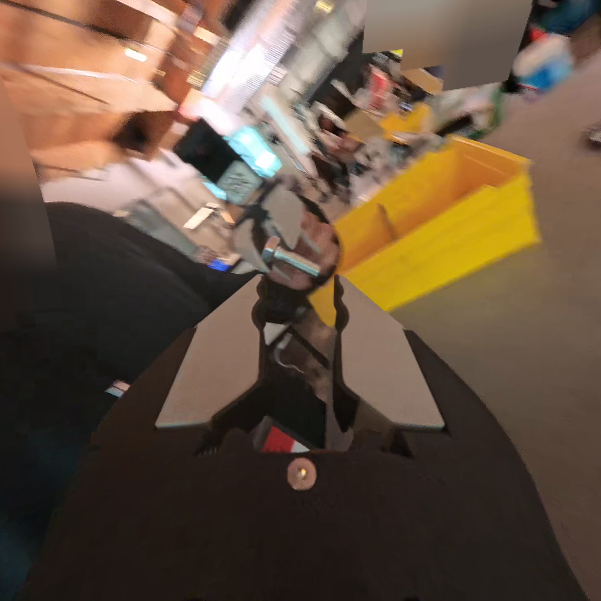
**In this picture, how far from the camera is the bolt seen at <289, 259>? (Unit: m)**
0.159 m

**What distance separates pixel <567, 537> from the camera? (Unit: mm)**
152 mm

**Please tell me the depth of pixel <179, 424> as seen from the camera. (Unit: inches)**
2.4 in

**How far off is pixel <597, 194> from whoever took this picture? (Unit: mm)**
287 mm

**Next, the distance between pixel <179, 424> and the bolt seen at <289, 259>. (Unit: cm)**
11.5 cm

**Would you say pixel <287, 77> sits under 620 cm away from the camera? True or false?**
True

